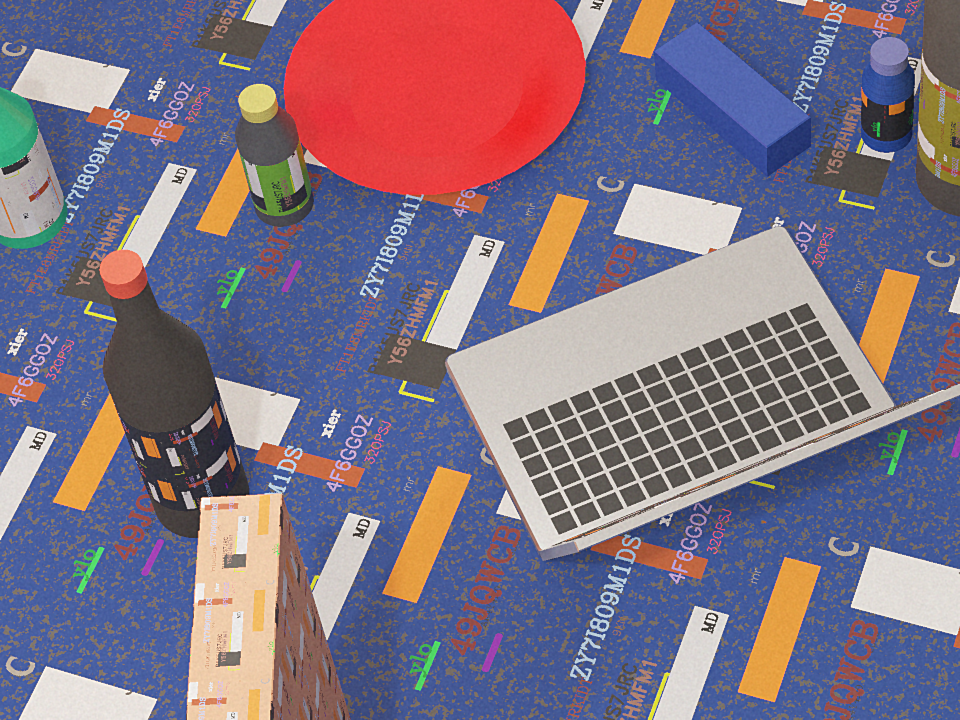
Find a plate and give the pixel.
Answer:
(433, 89)

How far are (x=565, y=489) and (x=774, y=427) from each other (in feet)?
0.554

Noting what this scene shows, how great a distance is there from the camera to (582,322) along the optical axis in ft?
7.059

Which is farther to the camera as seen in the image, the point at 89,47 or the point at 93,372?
the point at 89,47

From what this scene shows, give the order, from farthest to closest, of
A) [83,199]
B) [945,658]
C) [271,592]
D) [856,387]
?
[83,199] → [856,387] → [945,658] → [271,592]

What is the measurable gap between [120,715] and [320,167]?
20.82 inches

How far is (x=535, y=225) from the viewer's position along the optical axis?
2227 millimetres

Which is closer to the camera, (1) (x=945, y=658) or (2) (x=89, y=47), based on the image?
(1) (x=945, y=658)

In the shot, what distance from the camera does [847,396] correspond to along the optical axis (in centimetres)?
208.6

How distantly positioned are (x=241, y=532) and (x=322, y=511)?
38.6cm

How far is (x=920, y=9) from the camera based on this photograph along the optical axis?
7.608 ft

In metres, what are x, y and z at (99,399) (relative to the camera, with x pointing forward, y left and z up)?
(2.171, 0.307, -0.032)

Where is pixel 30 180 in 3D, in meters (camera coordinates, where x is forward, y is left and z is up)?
(2.207, 0.368, 0.147)

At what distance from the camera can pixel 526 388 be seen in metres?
2.121

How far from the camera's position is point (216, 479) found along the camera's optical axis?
6.677 feet

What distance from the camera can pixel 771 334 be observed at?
83.68 inches

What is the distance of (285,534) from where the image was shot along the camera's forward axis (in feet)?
5.650

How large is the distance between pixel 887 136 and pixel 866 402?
0.258 meters
